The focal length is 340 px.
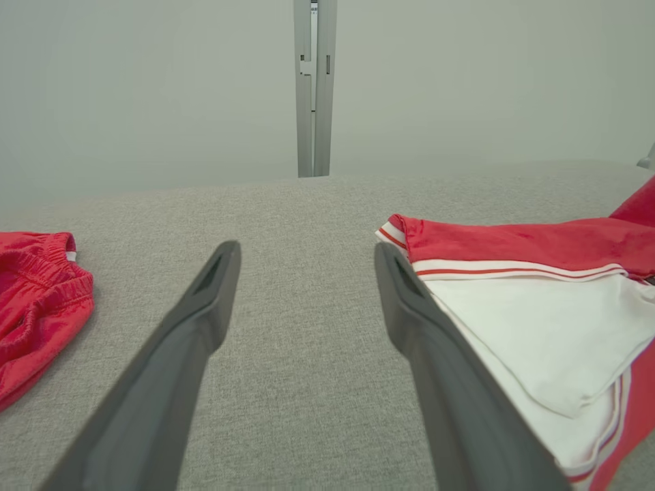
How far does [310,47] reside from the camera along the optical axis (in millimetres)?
656

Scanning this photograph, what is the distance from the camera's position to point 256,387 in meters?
0.208

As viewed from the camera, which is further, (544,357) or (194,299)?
(544,357)

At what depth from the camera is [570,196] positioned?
1.454 feet

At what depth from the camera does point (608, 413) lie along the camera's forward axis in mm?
195

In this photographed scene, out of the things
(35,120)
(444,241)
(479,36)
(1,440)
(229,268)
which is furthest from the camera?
(479,36)

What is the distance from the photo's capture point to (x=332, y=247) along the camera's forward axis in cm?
32.4

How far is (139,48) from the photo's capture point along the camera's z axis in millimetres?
579

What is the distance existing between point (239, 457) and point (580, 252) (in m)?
0.308

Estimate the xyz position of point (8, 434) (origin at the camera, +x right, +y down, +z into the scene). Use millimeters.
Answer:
(-187, 112, 172)

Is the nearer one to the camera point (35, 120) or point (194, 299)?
point (194, 299)

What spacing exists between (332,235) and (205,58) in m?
0.516

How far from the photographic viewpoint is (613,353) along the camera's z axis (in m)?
0.224

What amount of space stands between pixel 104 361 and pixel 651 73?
129.8 centimetres

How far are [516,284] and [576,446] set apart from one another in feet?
0.390

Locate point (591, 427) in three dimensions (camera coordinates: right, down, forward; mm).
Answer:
(139, 96, 186)

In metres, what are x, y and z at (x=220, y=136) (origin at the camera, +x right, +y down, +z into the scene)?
(-0.237, -0.243, 0.710)

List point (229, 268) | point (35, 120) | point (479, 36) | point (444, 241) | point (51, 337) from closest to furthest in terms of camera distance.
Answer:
point (229, 268)
point (51, 337)
point (444, 241)
point (35, 120)
point (479, 36)

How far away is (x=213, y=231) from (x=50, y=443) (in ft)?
0.710

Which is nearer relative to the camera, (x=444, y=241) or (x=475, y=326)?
(x=475, y=326)

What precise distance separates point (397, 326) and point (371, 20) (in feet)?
2.424

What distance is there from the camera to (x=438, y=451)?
69 mm

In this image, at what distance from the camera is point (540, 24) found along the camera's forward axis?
74.0 centimetres
